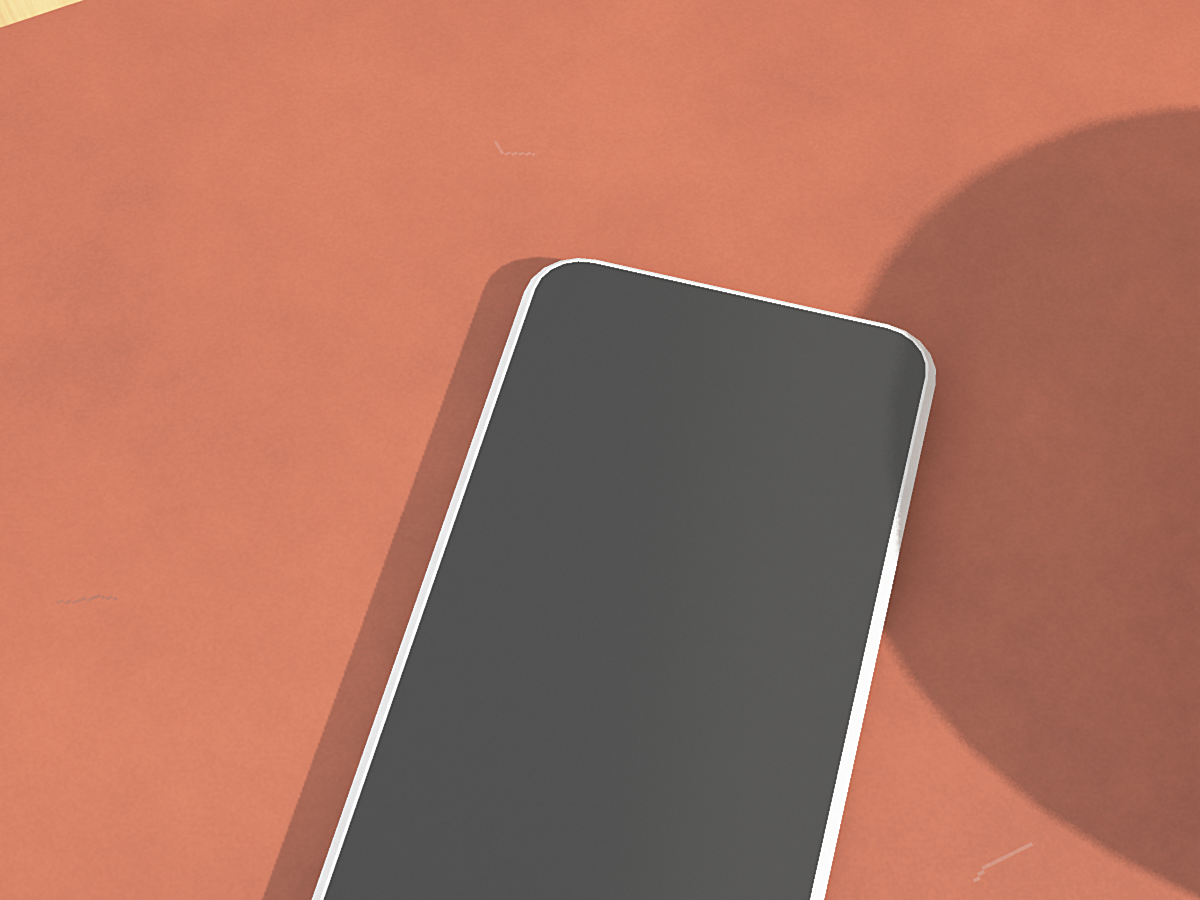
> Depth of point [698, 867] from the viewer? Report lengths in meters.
0.326 meters
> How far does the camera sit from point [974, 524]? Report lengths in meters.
0.369 meters
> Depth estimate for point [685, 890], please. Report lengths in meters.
0.324 meters
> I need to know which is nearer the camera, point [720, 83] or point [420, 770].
point [420, 770]
